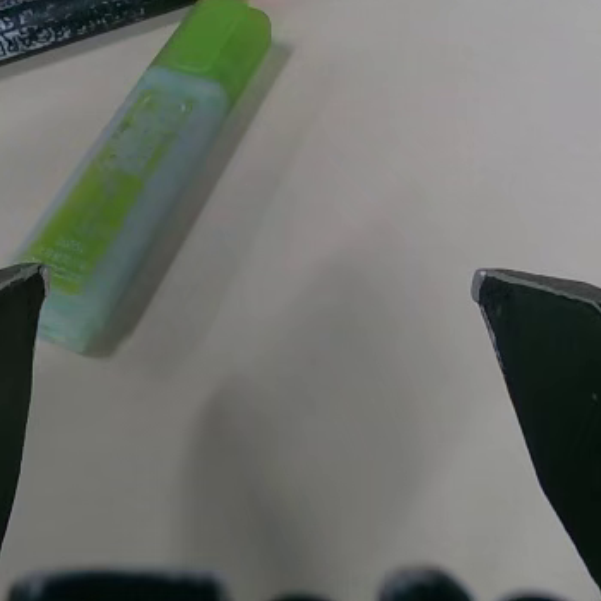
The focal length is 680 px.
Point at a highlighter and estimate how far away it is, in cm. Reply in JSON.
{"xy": [100, 229], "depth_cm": 16.3}
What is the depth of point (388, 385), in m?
0.148
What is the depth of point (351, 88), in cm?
20.4
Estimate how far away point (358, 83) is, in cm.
20.5
